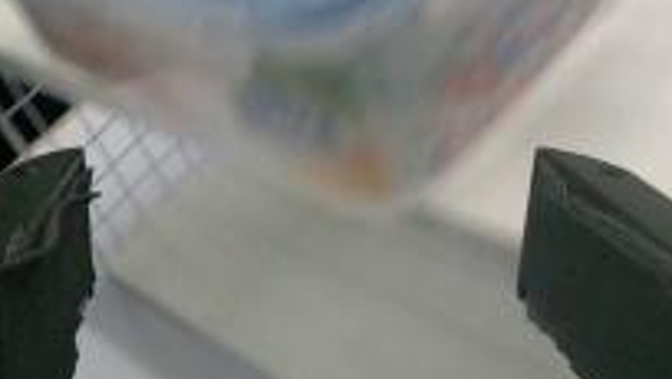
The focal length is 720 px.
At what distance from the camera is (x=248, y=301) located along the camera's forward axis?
1.377ft

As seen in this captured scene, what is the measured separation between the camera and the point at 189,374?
15.91 inches

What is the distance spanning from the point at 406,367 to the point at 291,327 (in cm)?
6.9

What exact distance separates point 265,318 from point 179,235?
0.09 metres

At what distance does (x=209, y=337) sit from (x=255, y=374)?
1.53 inches

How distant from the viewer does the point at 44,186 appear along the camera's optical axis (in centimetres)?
8.6

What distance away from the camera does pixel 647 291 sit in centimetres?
7.9

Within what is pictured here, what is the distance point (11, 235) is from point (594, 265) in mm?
66

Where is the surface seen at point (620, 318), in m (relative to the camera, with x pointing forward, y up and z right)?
(0.084, -0.014, 0.031)

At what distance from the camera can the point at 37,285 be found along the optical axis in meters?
0.08

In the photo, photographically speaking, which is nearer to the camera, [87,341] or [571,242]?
[571,242]

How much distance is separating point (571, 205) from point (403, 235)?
12.79 inches

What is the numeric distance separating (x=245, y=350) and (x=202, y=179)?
0.14m

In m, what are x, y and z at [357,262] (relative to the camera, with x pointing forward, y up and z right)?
(0.416, -0.041, 0.011)

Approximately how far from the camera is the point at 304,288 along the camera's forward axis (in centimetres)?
41.5

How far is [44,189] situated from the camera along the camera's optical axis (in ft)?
0.28

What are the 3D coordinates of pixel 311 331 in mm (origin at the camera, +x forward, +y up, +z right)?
(396, -77, -15)

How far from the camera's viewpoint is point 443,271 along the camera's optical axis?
0.40 meters

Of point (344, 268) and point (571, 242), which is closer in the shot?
point (571, 242)

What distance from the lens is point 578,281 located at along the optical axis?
91 mm
